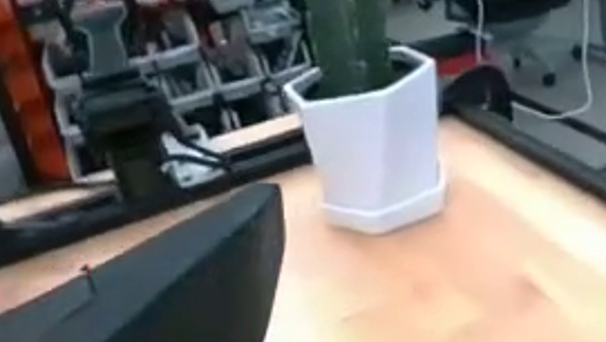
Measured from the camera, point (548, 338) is 19.3 in away.
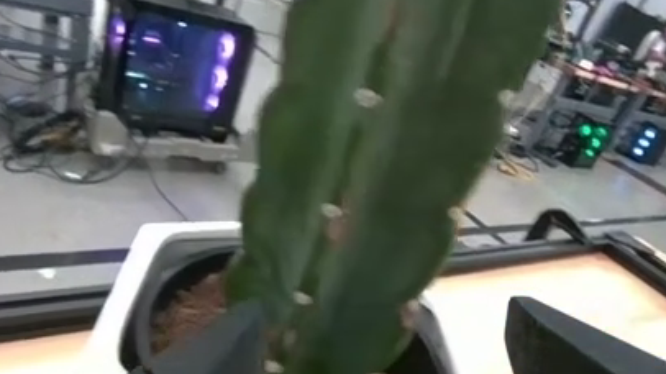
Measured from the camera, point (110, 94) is 87.4 in away.
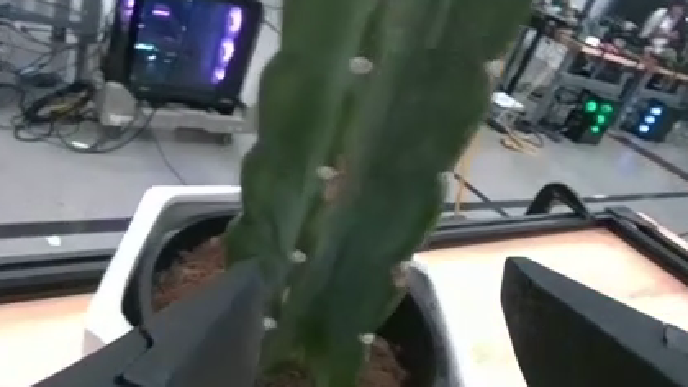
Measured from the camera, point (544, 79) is 182.3 in away.
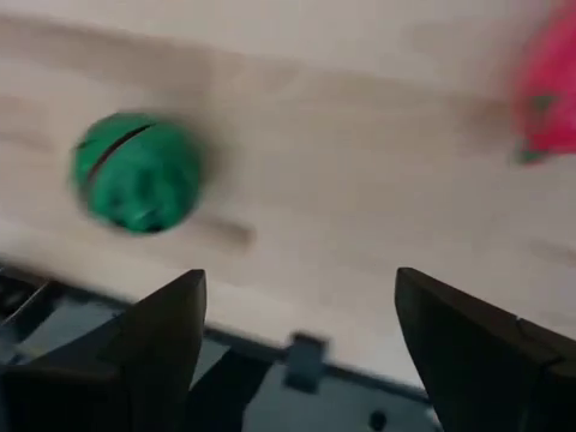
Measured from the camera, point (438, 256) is 8.3 in away.
